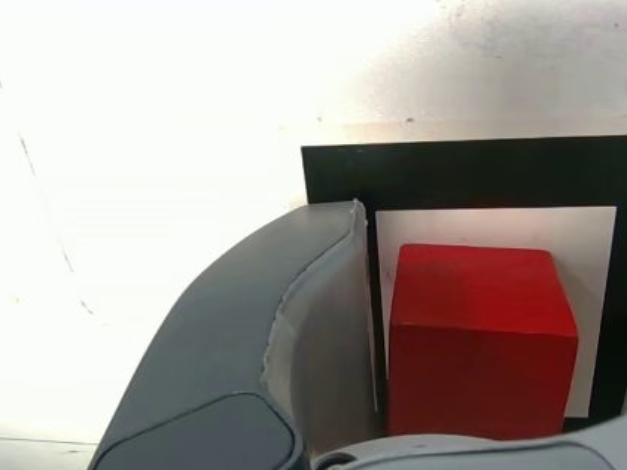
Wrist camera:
Operator: Point (189, 134) is further than point (621, 6) by how much? A rough figure will do.
Robot: 0.03 m
Operator: Point (85, 307) is further than the red cube at (483, 344) by how much? A rough figure will do.
Robot: 0.07 m
Operator: Point (116, 356) is further than point (174, 110) by how much? A rough figure will do.
Robot: 0.04 m
Operator: What's the z-distance of point (239, 198) from the camera? A rough figure will do.
Robot: 0.16 m
Operator: How far from the camera would you say point (143, 143) is? A rough figure will do.
Robot: 0.16 m
Operator: Could you work out the distance between point (621, 6) and the red cube at (483, 344)? A rough figure will do.
Robot: 0.08 m
Operator: distance from point (174, 110) to point (116, 356)? A rough figure will do.
Robot: 0.09 m
